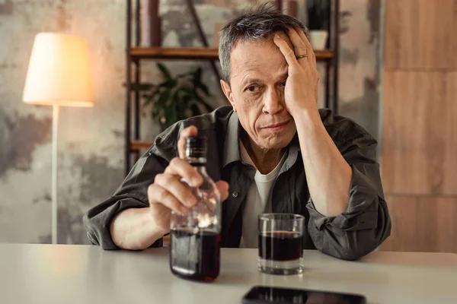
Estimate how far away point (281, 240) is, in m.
0.974
